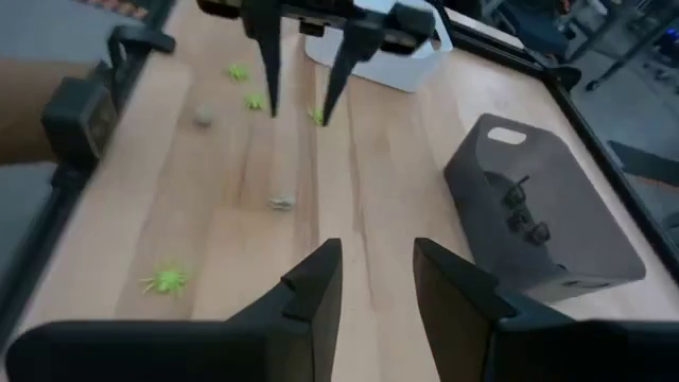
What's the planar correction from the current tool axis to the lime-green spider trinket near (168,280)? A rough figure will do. left by 0.13 meters, then down by 0.09 meters
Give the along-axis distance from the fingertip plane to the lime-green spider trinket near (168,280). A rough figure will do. 0.11 meters
